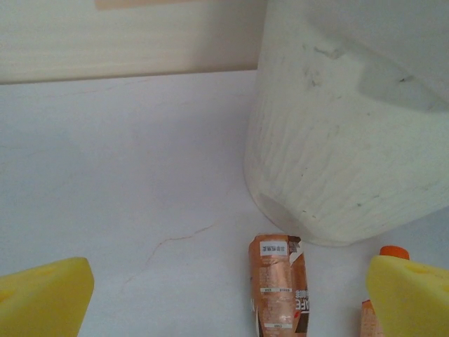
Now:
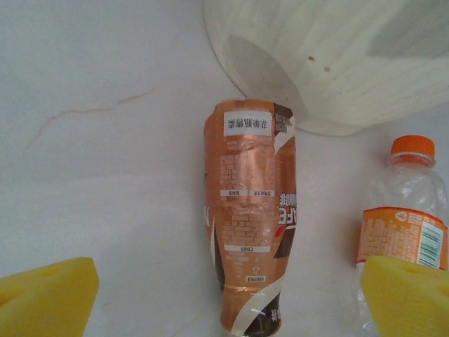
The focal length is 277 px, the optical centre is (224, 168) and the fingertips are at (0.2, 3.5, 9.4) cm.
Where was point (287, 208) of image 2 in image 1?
[301, 299]
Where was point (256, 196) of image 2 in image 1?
[281, 292]
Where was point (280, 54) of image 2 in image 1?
[288, 207]
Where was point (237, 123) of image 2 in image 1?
[267, 248]
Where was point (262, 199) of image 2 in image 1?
[285, 293]
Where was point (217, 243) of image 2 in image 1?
[260, 322]
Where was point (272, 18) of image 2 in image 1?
[280, 192]
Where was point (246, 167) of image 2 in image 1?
[274, 274]
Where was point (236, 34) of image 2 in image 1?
[263, 193]
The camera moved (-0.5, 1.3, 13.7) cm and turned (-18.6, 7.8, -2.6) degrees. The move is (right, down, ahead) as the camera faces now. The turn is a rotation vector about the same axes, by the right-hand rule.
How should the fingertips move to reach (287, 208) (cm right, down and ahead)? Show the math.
Same point in image 1: (301, 299)
Lens distortion: small
Without the rotation = (301, 299) rotated by (18.6, -7.8, 2.6) degrees = (253, 201)
Disparity in x = 253 − 287 = -34 px
Pixels from centre = 253 − 224 = 29 px
Depth = (focal length × move right − pixels from centre × move ahead) ÷ disparity = (277 × (-0.5) − 29 × 13.7) ÷ (-34) = (-138.5 − 397.3) ÷ (-34) = -535.8 ÷ (-34) = 15.8 cm
Right of the camera = (x − centre x) × depth ÷ focal length = (287 − 224) × 15.8 ÷ 277 = 3.6 cm
Down from the camera = (y − centre y) × depth ÷ focal length = (208 − 168) × 15.8 ÷ 277 = 2.3 cm
Offset = (right, down, depth) − fingertips = (3.6, 2.3, 15.8) − (0.2, 3.5, 9.4) = (3.4, -1.2, 6.4) cm
Between the fingers? no
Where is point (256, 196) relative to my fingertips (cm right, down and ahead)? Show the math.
Same point in image 1: (281, 292)
Lens distortion: small
Without the rotation = (281, 292) rotated by (18.6, -7.8, 2.6) degrees = (236, 195)
Disparity in x = 236 − 256 = -20 px
Pixels from centre = 236 − 224 = 12 px
Depth = (focal length × move right − pixels from centre × move ahead) ÷ disparity = (277 × (-0.5) − 12 × 13.7) ÷ (-20) = (-138.5 − 164.4) ÷ (-20) = -302.9 ÷ (-20) = 15.1 cm
Right of the camera = (x − centre x) × depth ÷ focal length = (256 − 224) × 15.1 ÷ 277 = 1.7 cm
Down from the camera = (y − centre y) × depth ÷ focal length = (196 − 168) × 15.1 ÷ 277 = 1.5 cm
Offset = (right, down, depth) − fingertips = (1.7, 1.5, 15.1) − (0.2, 3.5, 9.4) = (1.5, -2.0, 5.7) cm
Between the fingers? no
